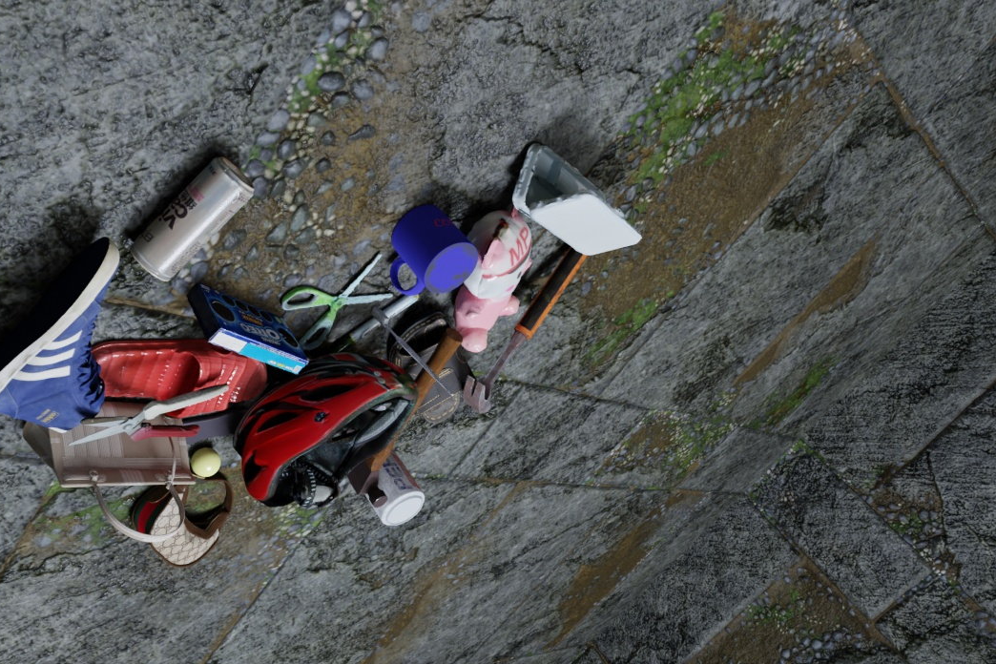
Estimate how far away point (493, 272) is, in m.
1.17
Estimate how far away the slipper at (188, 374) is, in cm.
106.3
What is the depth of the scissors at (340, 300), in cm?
115.0
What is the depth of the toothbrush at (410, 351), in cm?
115.3
